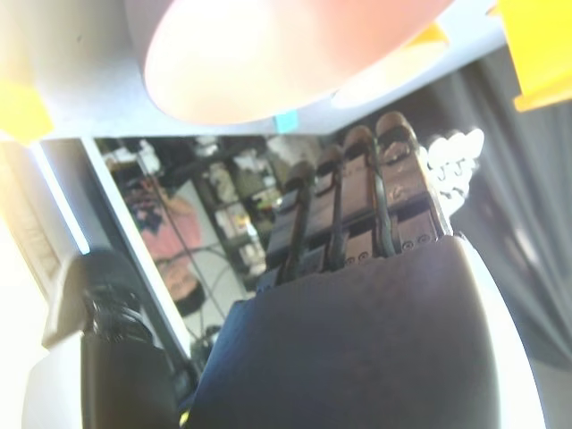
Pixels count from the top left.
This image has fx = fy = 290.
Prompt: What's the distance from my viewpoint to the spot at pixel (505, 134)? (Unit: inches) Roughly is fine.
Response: ~28 inches

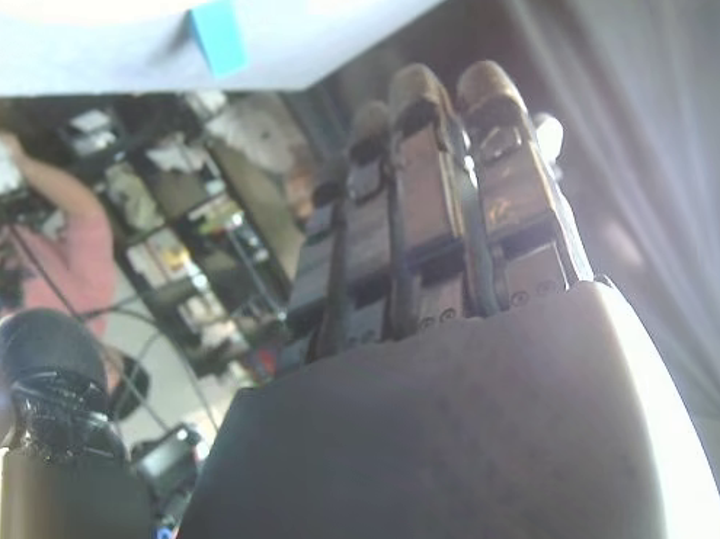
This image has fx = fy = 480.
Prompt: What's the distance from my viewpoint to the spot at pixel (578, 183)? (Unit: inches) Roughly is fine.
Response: ~31 inches

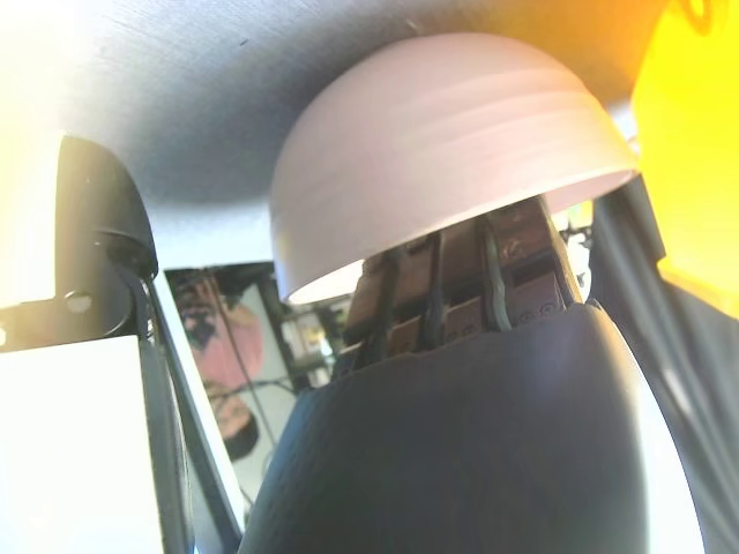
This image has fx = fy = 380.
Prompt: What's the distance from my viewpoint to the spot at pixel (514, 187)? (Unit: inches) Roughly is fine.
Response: ~4 inches

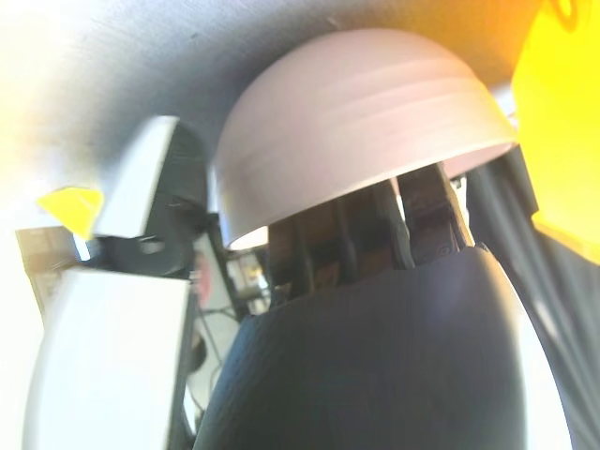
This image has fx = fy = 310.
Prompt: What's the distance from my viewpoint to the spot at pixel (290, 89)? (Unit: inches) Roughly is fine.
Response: ~4 inches

